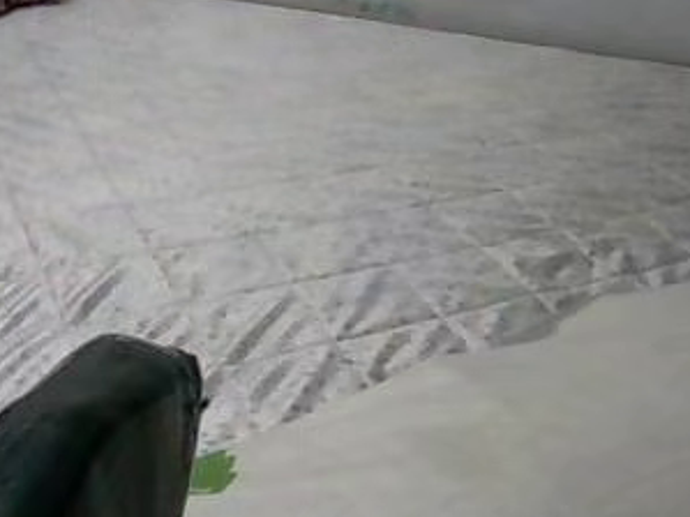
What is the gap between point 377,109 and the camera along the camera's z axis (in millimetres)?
1162

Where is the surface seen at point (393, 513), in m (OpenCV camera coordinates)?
(0.021, 0.107, 0.390)

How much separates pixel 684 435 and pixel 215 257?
537 millimetres

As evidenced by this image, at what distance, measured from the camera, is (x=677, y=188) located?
0.984 m

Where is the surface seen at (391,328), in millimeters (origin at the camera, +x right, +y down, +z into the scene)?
(40, 60, 786)

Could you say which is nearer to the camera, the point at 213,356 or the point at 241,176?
the point at 213,356

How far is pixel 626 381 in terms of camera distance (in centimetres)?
46.1

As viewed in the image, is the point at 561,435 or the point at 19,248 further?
the point at 19,248

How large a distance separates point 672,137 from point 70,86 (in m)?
0.739

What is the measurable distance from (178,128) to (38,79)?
242mm

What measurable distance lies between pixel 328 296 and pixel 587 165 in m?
0.376

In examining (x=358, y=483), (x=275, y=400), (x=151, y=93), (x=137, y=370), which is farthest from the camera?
(x=151, y=93)

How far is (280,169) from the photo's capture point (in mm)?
1024

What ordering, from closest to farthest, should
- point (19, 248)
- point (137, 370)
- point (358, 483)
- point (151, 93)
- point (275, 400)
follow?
point (137, 370) → point (358, 483) → point (275, 400) → point (19, 248) → point (151, 93)

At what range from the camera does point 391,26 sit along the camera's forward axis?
141.2cm

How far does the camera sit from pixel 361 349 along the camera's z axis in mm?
762

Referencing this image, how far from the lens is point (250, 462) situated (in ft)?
1.489

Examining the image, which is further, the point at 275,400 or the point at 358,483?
the point at 275,400

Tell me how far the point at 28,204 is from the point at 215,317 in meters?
0.279

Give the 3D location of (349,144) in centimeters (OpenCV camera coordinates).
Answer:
(0.8, -12.7, 108.0)

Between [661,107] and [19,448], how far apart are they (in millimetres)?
1188

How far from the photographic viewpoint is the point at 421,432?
1.448 ft

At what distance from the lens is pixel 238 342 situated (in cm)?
76.9
